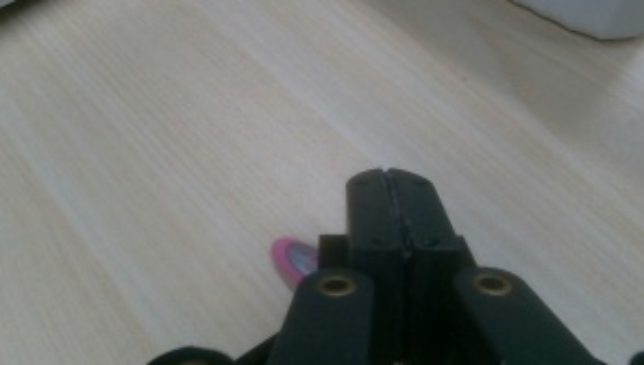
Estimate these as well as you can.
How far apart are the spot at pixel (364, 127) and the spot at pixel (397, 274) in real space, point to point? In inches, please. I get 3.5 inches.
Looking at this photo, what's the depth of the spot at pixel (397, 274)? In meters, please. 0.077 meters or so.
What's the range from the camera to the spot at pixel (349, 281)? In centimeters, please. Looks like 7.2 centimeters.
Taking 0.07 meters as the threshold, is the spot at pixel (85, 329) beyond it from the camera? Yes
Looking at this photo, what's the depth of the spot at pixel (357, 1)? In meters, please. The depth is 0.183 meters.
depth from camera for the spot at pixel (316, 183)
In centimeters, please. I'd estimate 15.1 centimeters.
